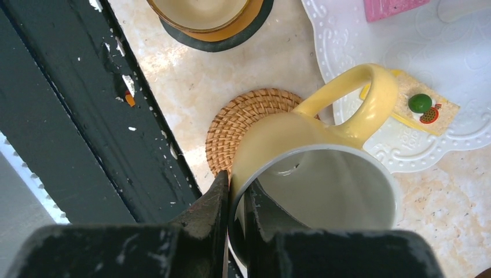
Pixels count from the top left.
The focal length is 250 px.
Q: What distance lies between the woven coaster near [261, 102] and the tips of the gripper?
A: 82 millimetres
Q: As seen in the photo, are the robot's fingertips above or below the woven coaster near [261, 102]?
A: below
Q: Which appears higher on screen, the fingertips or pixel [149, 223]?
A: the fingertips
